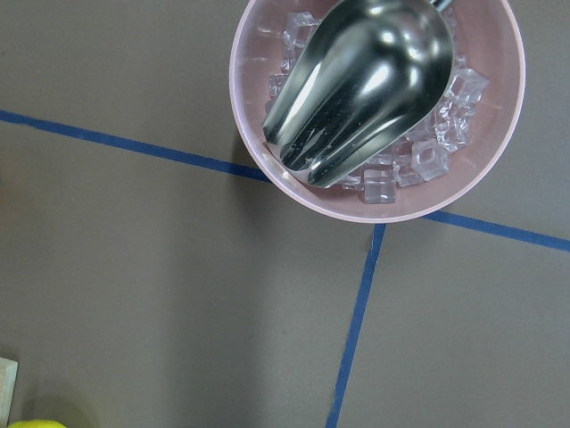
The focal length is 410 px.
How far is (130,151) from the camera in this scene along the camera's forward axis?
0.388 m

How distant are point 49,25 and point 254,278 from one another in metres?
0.307

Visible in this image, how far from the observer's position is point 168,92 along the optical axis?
1.260 feet

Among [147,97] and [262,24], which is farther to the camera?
[147,97]

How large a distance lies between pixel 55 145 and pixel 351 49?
0.945ft

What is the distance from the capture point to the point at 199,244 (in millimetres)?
389

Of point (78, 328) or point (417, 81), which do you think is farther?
point (78, 328)

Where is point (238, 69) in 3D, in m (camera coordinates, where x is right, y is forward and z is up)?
(-0.034, 0.302, 0.106)

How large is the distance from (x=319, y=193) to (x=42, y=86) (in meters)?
0.284

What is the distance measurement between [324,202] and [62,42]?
292 millimetres

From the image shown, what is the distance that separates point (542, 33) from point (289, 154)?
25.9cm

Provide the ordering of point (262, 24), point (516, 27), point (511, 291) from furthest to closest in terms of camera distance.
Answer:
point (511, 291)
point (262, 24)
point (516, 27)

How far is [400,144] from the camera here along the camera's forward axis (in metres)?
0.332

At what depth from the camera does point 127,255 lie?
1.287 feet

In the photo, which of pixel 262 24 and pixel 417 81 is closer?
pixel 417 81

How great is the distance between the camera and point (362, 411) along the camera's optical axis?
1.276ft

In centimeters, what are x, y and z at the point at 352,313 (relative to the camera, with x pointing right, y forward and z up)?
(6.3, 38.5, -9.3)

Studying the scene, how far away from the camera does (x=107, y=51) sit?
0.385 m

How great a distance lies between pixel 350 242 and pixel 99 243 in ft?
0.778

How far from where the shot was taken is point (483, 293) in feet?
1.244

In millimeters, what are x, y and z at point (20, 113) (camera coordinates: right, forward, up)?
(-252, 392, 95)

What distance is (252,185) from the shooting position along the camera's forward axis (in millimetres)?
384

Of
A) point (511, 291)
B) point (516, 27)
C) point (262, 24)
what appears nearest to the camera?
point (516, 27)
